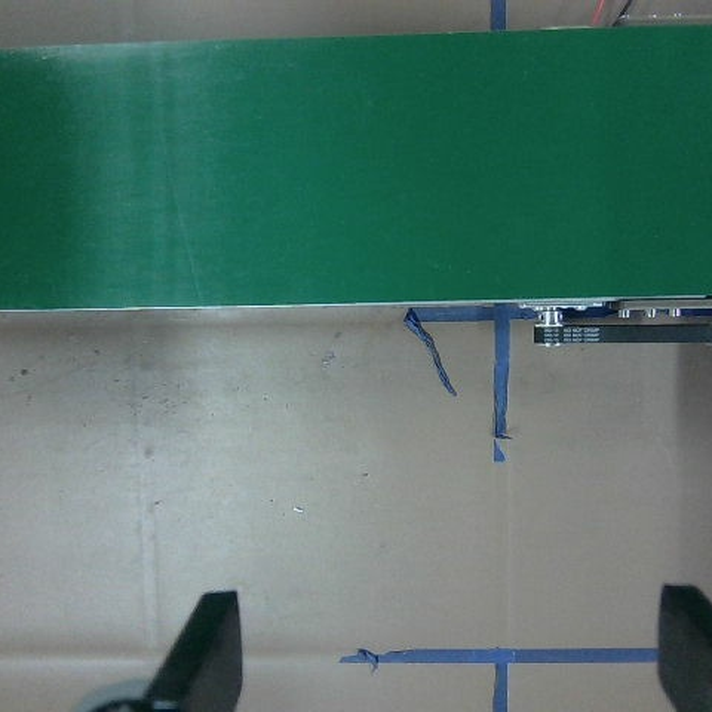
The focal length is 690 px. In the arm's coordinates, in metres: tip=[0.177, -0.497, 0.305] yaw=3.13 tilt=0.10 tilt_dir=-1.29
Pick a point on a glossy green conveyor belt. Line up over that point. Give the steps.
Glossy green conveyor belt: at (551, 163)
Where the gripper would land: (428, 434)
Gap right in the image ~ 0.072 m
Gap up in the image ~ 0.161 m
Image right, in the arm's axes = (cos(yaw), sin(yaw)) = (cos(3.13), sin(3.13)) = (-1.000, 0.012)
Image up, in the arm's axes = (-sin(yaw), cos(yaw)) = (-0.012, -1.000)
Move = gap right * image right + gap up * image up = 0.072 * (-1.000, 0.012) + 0.161 * (-0.012, -1.000) = (-0.074, -0.160) m
Target = tip + move = (0.177, -0.497) + (-0.074, -0.160) = (0.103, -0.657) m
Length of the move = sqrt((-0.074)**2 + (-0.160)**2) = 0.176 m
Lined up to begin with (within 0.02 m)? 0.176 >= 0.02, so no
